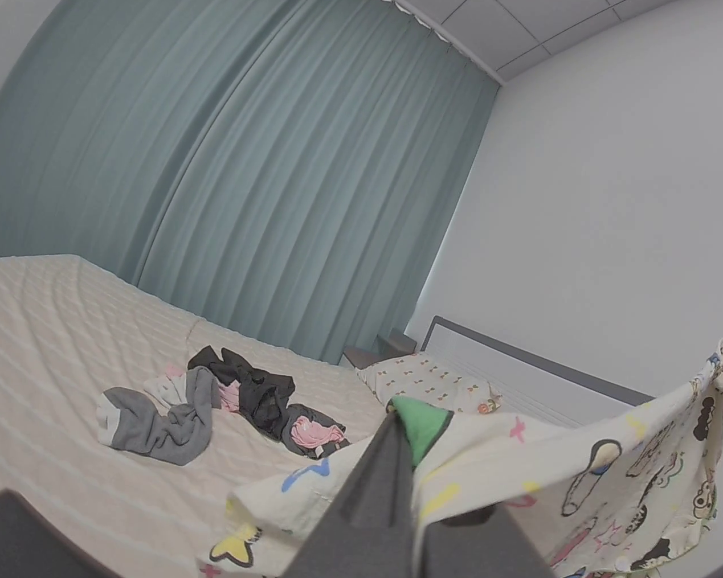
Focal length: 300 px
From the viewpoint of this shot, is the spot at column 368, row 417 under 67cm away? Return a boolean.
False
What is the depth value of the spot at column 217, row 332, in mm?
1334mm.
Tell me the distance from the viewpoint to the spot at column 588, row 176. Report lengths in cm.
100.6cm.
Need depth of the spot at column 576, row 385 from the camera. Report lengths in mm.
783mm.
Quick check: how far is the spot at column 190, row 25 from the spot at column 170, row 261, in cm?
145.2cm.
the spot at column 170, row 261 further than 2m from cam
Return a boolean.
False
